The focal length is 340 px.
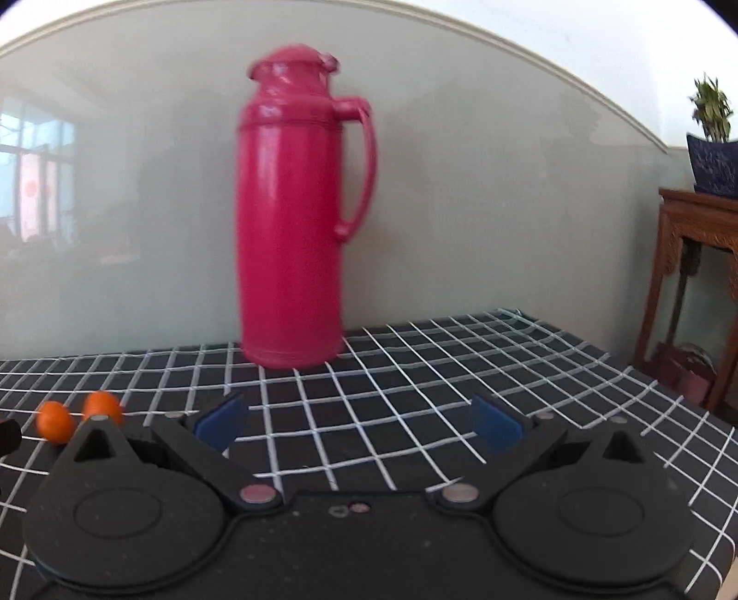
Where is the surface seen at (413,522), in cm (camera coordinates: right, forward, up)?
(0.9, 5.0, -3.5)

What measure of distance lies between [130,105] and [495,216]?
62.9 cm

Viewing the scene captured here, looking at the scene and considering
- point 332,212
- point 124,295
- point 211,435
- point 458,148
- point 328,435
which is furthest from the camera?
point 458,148

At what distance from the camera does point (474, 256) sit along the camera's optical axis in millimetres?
582

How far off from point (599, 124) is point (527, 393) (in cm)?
76.0

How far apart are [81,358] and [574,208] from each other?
0.970m

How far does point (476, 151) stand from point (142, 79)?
55.2 cm

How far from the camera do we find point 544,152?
1.888 ft

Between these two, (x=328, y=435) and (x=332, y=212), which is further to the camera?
(x=332, y=212)

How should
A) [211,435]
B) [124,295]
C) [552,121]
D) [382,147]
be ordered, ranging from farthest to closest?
[552,121] > [382,147] > [124,295] > [211,435]

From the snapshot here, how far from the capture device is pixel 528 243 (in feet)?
2.026

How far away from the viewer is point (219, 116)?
386mm

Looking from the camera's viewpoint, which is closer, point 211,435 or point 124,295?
point 211,435

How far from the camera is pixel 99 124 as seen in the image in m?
0.322

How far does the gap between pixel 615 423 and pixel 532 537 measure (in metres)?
0.053

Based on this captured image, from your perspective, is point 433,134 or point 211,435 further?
point 433,134

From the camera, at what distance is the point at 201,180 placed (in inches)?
15.96

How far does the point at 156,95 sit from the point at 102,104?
89 mm

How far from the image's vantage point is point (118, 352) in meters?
0.392

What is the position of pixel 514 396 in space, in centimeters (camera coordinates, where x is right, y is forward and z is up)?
(16.4, 33.1, -8.8)

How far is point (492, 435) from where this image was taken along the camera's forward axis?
106mm

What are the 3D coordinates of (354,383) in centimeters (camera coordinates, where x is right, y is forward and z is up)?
(-0.7, 36.2, -7.5)

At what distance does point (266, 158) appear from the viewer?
1.091 feet
